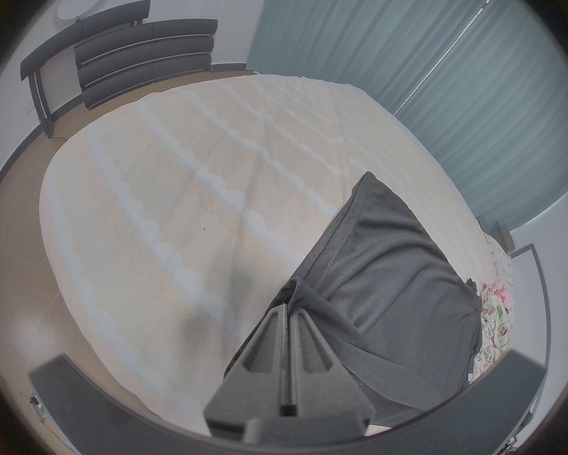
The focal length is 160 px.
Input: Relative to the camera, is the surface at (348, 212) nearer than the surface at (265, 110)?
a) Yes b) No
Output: a
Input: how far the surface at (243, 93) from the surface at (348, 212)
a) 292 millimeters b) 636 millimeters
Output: a
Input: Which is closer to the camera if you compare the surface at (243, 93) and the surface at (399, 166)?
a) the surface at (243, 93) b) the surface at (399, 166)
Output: a
